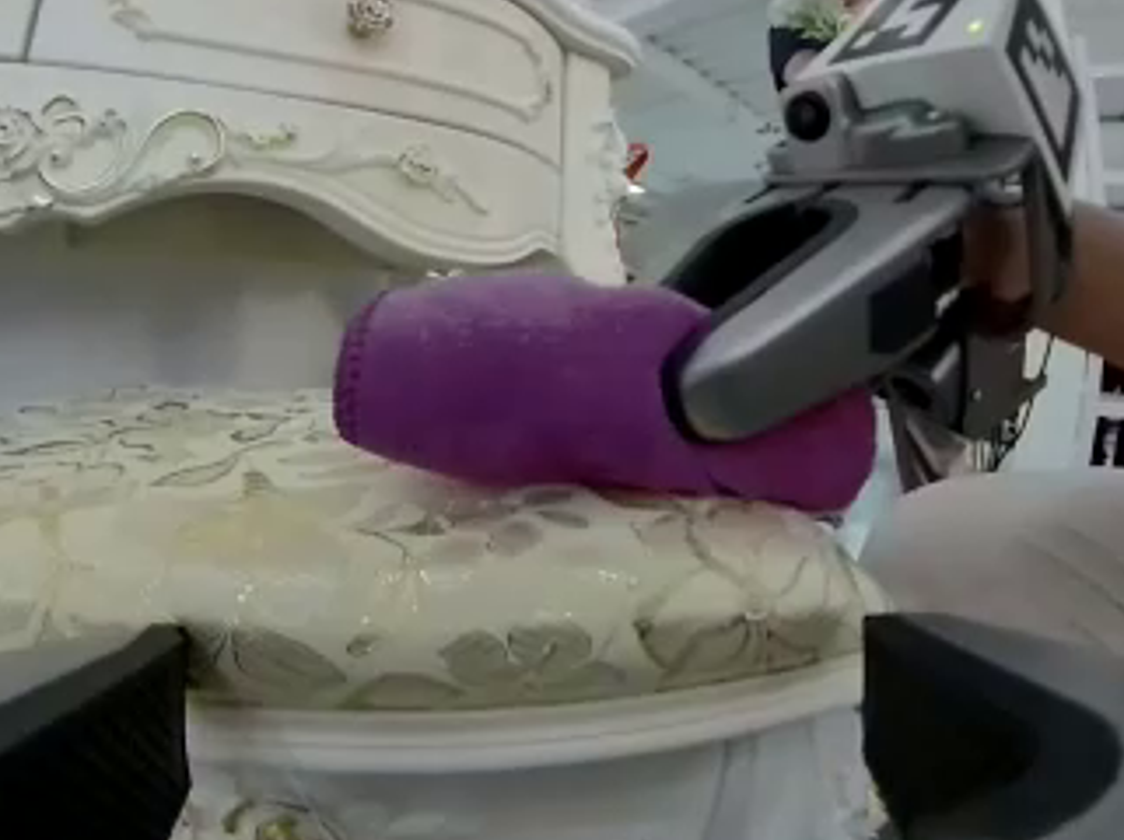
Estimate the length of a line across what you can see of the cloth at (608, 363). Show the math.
True size ≈ 4.6 cm
Edges: (598, 483), (615, 288)
Size in the image = √((615 - 598)² + (483 - 288)²) = 196 px
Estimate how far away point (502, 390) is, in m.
0.109
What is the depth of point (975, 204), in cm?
12.3
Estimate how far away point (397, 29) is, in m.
0.321
